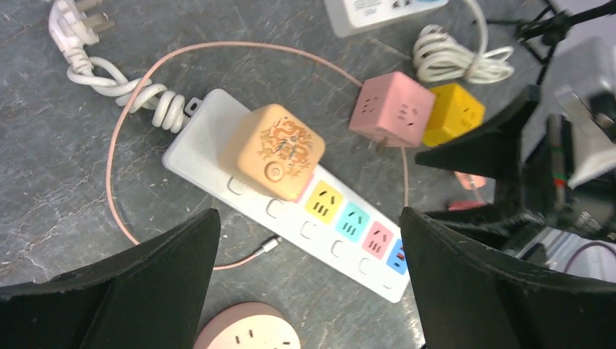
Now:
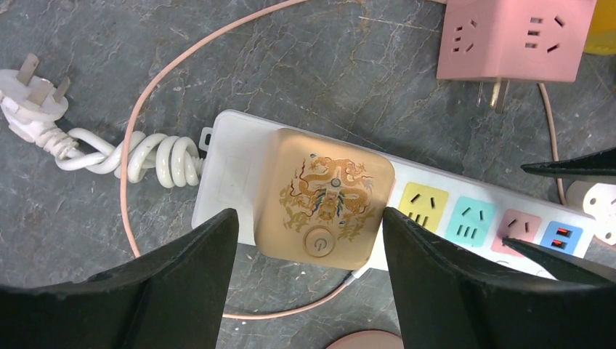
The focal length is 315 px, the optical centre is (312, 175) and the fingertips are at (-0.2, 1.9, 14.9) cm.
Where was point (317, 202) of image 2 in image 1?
[280, 146]
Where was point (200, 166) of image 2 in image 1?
[185, 121]
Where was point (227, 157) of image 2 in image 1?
[210, 119]
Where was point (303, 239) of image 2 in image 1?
[265, 165]
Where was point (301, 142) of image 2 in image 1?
[281, 108]
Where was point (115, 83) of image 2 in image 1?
[139, 41]
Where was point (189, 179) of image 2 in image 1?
[175, 126]
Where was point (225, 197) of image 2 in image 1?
[199, 146]
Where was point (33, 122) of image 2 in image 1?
[74, 37]
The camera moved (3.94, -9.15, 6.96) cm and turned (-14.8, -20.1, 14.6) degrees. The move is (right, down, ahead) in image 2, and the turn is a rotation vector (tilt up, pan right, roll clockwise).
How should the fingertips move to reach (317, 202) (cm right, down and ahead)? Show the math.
Match in image 1: (280, 146)
Lens distortion: small
Without the rotation = (280, 146) rotated by (14.8, 20.1, -14.6) degrees = (375, 54)
Shift in y = 54 - 202 = -148 px
Pixels from centre = 54 - 175 = -121 px
Depth = (focal length * move down - pixels from centre * move ahead) / shift = (315 * (-9.15) - (-121) * 6.96) / (-148) = (-2882.25 - (-842.16)) / (-148) = -2040.09 / (-148) = 13.8 cm
Right of the camera = (x - centre x) * depth / focal length = (317 - 312) * 13.8 / 315 = 0.2 cm
Down from the camera = (y - centre y) * depth / focal length = (202 - 175) * 13.8 / 315 = 1.2 cm
From the fingertips = (right, down, depth) - fingertips = (0.2, 1.2, 13.8) - (-0.2, 1.9, 14.9) = (0.4, -0.7, -1.1) cm
Is that point where the fingertips would close? maybe
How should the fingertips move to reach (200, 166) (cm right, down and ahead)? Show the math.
Match in image 1: (185, 121)
Lens distortion: small
Without the rotation = (185, 121) rotated by (14.8, 20.1, -14.6) degrees = (278, 60)
Shift in y = 60 - 166 = -106 px
Pixels from centre = 60 - 175 = -115 px
Depth = (focal length * move down - pixels from centre * move ahead) / shift = (315 * (-9.15) - (-115) * 6.96) / (-106) = (-2882.25 - (-800.4)) / (-106) = -2081.85 / (-106) = 19.6 cm
Right of the camera = (x - centre x) * depth / focal length = (200 - 312) * 19.6 / 315 = -7.0 cm
Down from the camera = (y - centre y) * depth / focal length = (166 - 175) * 19.6 / 315 = -0.6 cm
From the fingertips = (right, down, depth) - fingertips = (-7.0, -0.6, 19.6) - (-0.2, 1.9, 14.9) = (-6.8, -2.5, 4.7) cm
Is that point where the fingertips would close? no
